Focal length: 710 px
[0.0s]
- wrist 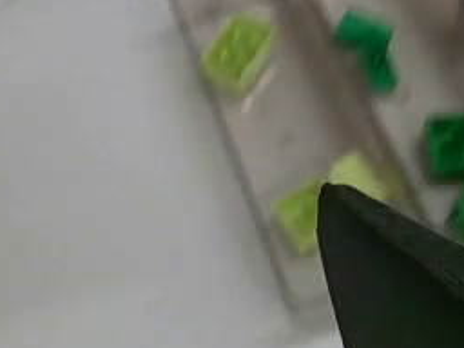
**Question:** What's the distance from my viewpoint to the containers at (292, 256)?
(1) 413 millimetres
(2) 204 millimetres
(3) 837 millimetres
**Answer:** (1) 413 millimetres

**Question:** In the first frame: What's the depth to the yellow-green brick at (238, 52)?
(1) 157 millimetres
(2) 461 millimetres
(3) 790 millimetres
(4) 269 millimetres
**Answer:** (2) 461 millimetres

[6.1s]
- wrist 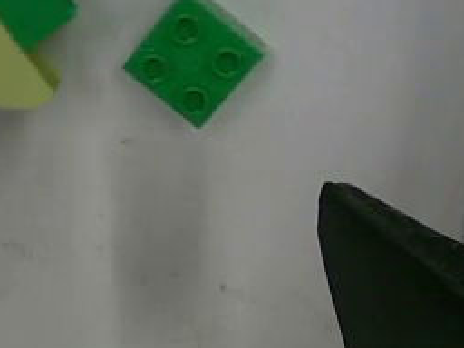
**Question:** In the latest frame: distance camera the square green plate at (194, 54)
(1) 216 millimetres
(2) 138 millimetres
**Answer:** (1) 216 millimetres

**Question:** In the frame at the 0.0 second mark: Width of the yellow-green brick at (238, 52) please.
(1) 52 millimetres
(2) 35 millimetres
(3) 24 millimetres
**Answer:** (2) 35 millimetres

